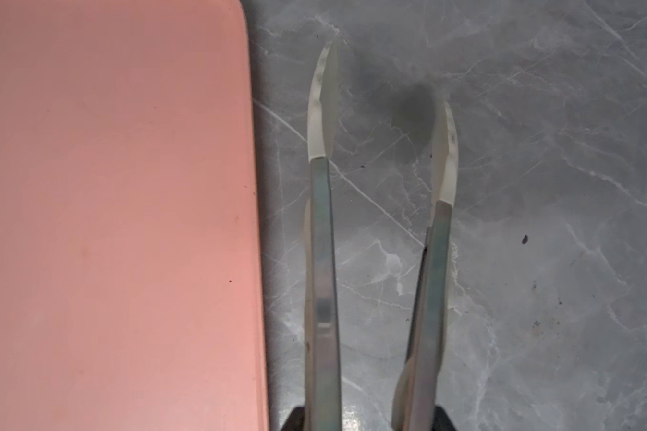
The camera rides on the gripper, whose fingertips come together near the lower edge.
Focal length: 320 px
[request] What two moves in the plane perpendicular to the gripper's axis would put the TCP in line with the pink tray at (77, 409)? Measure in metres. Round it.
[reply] 0.17 to the left / 0.08 down
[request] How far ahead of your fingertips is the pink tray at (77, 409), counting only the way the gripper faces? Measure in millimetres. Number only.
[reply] 69
